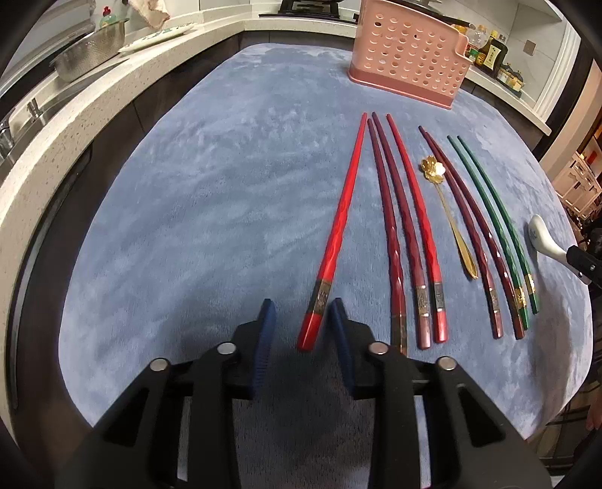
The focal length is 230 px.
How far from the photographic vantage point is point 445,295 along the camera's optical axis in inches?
5.24

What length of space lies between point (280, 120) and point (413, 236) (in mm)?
164

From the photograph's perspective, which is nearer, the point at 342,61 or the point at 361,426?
the point at 361,426

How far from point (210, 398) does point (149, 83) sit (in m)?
0.37

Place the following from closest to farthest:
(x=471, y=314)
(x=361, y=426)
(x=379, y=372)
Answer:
(x=379, y=372) → (x=361, y=426) → (x=471, y=314)

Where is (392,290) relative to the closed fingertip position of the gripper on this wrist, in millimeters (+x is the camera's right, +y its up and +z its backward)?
(55, 7, 0)

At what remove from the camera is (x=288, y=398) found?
0.331 ft

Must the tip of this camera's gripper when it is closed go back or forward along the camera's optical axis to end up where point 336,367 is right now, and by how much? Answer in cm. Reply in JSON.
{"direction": "back", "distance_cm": 2.0}

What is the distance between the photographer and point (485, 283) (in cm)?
13.7

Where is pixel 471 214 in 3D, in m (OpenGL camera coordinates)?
(0.158, 0.027, -0.171)

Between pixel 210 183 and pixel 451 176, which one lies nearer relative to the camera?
pixel 210 183

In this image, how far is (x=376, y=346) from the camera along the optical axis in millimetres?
76

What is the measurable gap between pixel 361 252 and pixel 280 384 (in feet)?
0.30

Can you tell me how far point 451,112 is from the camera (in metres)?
0.28

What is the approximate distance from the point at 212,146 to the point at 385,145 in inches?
6.32

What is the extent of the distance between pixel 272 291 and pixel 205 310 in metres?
0.04

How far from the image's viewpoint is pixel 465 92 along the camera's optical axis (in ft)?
1.25

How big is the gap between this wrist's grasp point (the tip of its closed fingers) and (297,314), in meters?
0.009

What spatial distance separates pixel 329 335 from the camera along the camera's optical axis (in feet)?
0.39

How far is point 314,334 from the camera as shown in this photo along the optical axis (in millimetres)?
117

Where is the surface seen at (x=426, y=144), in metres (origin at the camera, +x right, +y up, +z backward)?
(0.140, 0.111, -0.213)

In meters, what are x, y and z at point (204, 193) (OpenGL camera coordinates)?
(-0.072, 0.038, -0.157)

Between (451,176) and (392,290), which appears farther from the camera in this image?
(451,176)

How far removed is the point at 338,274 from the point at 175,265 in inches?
3.97

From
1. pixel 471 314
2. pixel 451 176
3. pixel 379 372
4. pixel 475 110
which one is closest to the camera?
pixel 379 372

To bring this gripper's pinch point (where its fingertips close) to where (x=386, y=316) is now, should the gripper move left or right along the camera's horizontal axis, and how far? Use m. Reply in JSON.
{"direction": "right", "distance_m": 0.050}

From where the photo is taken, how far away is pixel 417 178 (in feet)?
0.60
